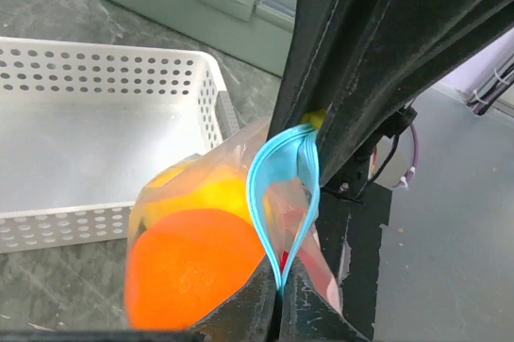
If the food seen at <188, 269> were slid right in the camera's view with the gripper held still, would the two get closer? yes
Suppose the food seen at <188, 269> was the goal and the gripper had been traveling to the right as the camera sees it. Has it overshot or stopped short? overshot
